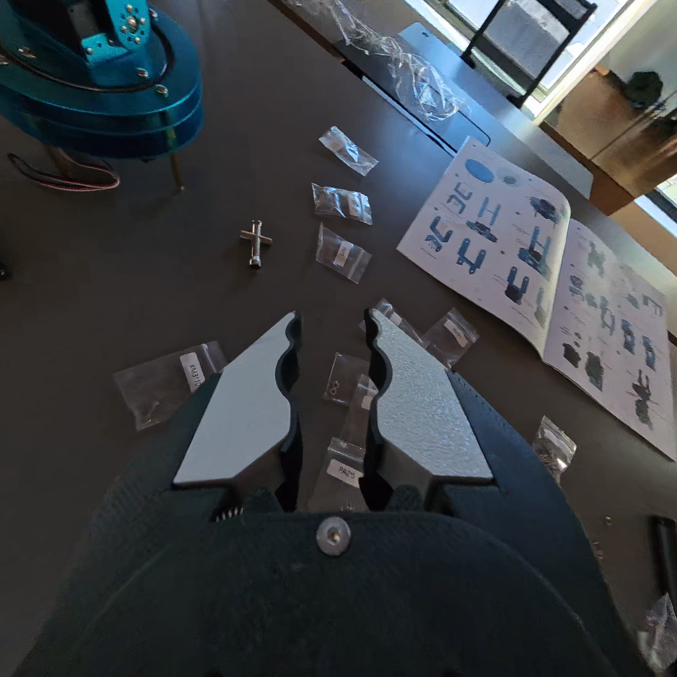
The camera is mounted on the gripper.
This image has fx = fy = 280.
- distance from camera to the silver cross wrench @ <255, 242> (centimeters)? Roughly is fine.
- approximately 24 centimeters
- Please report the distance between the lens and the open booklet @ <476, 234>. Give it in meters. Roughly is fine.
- approximately 0.35 meters
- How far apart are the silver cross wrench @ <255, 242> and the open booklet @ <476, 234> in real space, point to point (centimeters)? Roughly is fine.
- approximately 27 centimeters
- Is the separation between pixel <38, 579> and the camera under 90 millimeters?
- no
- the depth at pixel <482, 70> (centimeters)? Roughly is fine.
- approximately 170 centimeters
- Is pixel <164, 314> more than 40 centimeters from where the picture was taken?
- no
